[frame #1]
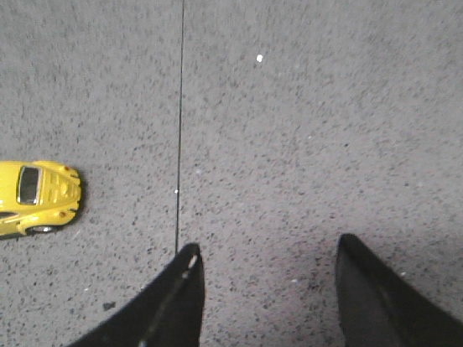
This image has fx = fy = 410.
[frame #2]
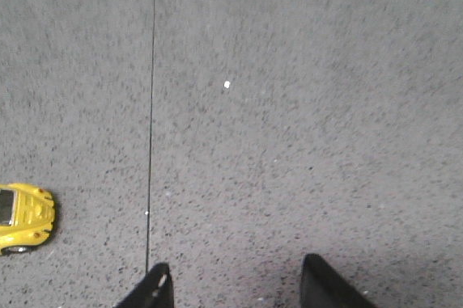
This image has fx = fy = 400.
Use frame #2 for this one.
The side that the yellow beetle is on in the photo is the left.
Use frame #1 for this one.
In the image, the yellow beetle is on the left.
